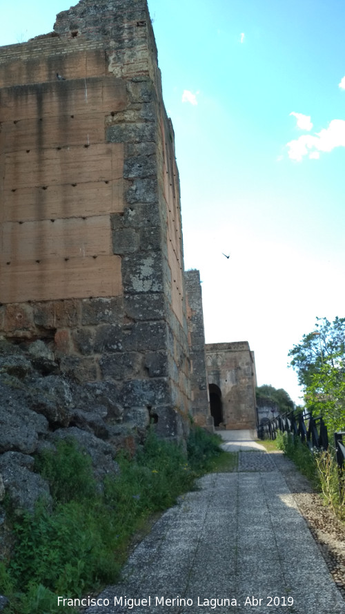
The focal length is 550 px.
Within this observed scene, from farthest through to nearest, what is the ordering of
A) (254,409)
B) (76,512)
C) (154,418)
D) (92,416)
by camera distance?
1. (254,409)
2. (154,418)
3. (92,416)
4. (76,512)

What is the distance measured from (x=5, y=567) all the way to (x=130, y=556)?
3.09 ft

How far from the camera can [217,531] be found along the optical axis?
393 centimetres

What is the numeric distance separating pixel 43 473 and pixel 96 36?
638 cm

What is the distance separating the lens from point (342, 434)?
5.05 metres

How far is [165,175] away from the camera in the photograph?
8.09 meters

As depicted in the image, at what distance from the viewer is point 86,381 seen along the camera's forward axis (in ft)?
21.8

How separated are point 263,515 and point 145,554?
121 cm

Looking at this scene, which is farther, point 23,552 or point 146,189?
point 146,189

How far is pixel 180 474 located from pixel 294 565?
256cm

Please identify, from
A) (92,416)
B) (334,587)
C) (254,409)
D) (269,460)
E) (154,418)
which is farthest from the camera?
(254,409)

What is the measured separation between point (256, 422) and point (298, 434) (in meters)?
17.3

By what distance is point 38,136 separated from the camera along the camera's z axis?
295 inches

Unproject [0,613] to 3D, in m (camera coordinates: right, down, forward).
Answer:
(-0.77, 1.37, 2.45)

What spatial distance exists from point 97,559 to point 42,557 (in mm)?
320

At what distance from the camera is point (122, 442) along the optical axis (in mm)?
5520

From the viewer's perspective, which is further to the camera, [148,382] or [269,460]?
[269,460]

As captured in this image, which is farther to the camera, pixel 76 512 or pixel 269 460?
pixel 269 460

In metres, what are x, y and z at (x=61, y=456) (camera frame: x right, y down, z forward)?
(-0.82, 1.10, 4.04)

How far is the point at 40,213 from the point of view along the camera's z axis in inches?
285

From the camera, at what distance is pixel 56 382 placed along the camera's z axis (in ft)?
17.9

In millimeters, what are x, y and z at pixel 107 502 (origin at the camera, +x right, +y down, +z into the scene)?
(-497, 1489, 4180)

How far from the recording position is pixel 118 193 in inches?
279
